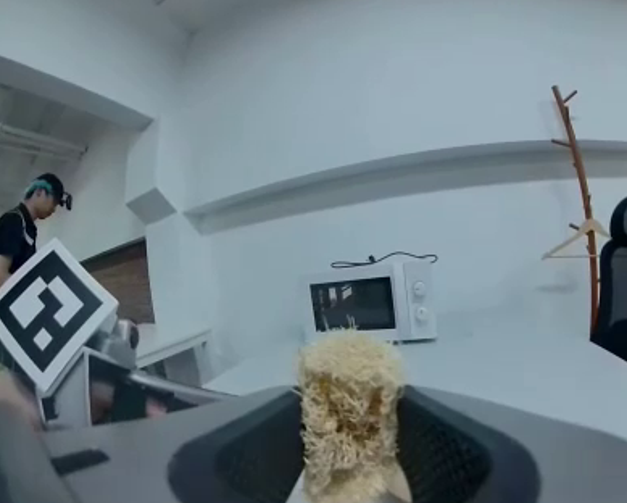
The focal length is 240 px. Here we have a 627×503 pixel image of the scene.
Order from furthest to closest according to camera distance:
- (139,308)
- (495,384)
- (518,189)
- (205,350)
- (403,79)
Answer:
1. (139,308)
2. (205,350)
3. (403,79)
4. (518,189)
5. (495,384)

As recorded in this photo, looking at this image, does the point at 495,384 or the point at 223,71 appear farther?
the point at 223,71

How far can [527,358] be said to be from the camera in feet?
1.300

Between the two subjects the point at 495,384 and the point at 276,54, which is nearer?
the point at 495,384

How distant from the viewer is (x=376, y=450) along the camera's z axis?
86mm

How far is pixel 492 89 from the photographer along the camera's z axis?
2.856 ft

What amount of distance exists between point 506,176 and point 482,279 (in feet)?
1.782

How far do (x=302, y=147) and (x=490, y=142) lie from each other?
91.6cm

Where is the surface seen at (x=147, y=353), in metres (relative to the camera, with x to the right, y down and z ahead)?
(-0.712, 0.416, 0.900)

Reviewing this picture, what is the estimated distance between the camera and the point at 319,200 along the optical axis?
4.366ft

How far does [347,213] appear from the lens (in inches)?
50.00

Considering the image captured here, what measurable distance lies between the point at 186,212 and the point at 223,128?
1.912ft

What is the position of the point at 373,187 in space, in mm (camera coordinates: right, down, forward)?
(305, -336, 1224)

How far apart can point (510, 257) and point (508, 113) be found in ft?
2.294

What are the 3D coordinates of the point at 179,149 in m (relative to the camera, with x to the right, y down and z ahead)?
(-0.948, -0.715, 1.584)

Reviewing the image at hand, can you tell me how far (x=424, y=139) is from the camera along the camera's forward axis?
3.268 feet

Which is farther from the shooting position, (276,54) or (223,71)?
(223,71)

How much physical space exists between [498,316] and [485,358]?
0.373 meters

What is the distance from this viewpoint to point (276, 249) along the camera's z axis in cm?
142.0

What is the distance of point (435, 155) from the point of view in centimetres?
103.7

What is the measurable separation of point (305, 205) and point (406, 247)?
600mm

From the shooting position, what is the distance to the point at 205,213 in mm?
1617

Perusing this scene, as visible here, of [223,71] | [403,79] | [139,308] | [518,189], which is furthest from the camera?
[139,308]
